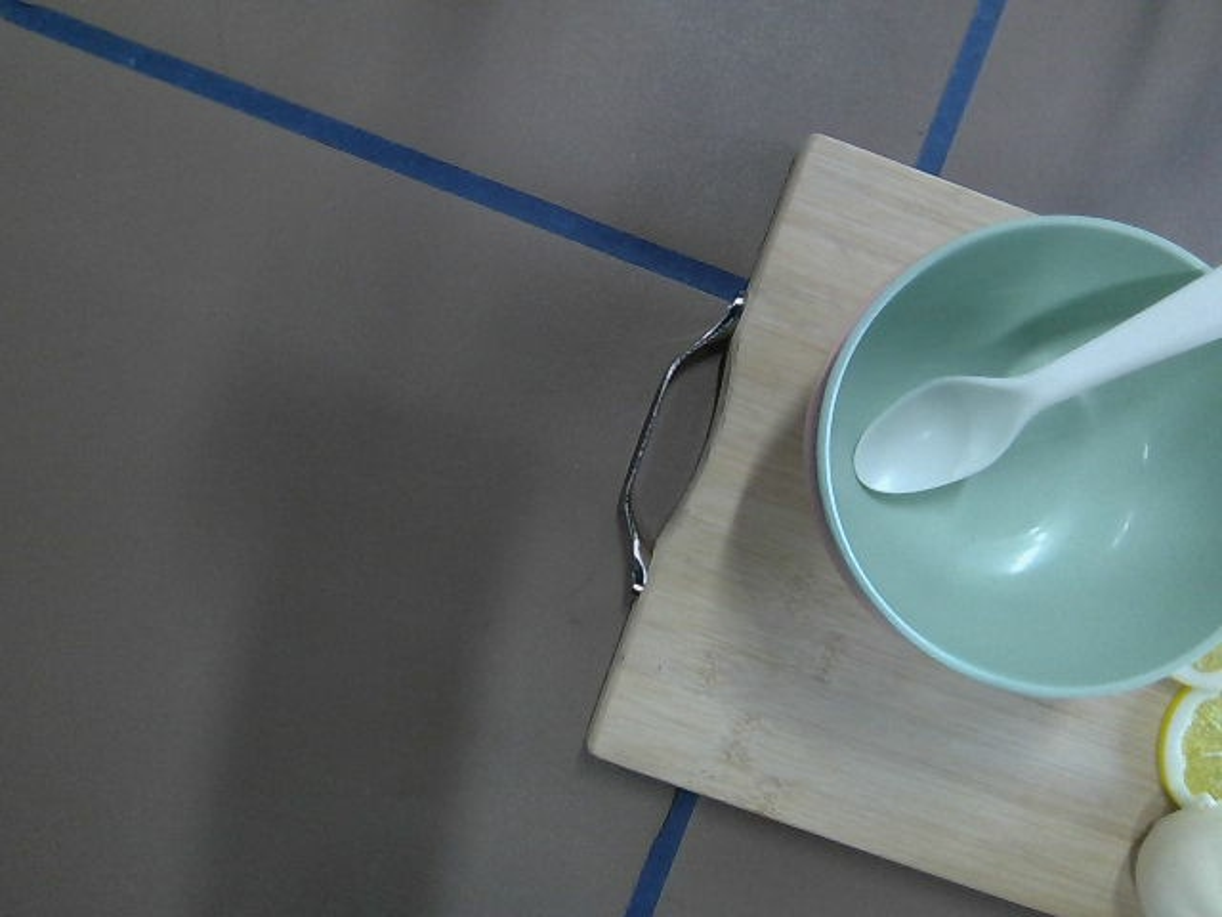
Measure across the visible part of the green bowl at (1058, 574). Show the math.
Real size ≈ 13.2 cm
Edge pixels: (1016, 222), (1016, 690)
Size in the image = 690 − 222 = 468 px
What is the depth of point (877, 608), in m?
0.25
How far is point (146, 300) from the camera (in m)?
0.32
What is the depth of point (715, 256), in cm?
32.6
